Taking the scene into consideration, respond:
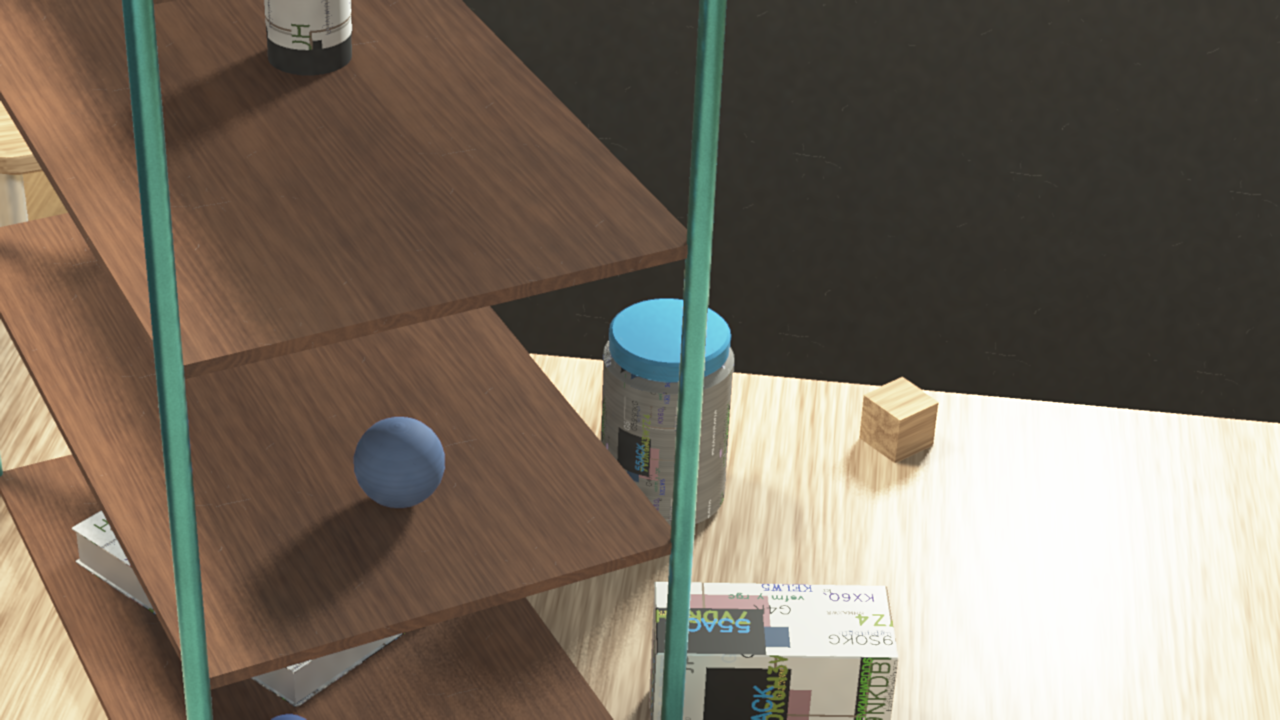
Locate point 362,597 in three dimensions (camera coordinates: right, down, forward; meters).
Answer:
(-0.137, 0.117, 1.215)

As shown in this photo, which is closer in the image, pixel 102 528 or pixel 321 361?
pixel 321 361

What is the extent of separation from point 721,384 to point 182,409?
1.685ft

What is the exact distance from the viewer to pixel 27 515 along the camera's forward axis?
1.546 m

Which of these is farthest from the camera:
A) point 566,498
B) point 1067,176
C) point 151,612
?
point 1067,176

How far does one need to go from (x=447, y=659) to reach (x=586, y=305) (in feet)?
2.316

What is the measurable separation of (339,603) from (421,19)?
33.4 centimetres

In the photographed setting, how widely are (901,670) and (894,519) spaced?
14.6cm

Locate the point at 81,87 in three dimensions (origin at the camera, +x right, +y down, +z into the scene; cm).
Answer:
(-28.7, -14.0, 126.5)

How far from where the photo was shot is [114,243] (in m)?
1.142

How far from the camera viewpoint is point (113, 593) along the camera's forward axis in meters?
1.486

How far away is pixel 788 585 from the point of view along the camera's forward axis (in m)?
1.398

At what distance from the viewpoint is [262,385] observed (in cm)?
136.2

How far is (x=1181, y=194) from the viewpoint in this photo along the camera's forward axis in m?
1.990

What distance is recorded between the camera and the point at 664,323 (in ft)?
5.019

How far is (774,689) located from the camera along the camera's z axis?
136.1 cm

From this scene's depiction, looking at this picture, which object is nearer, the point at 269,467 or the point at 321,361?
the point at 269,467
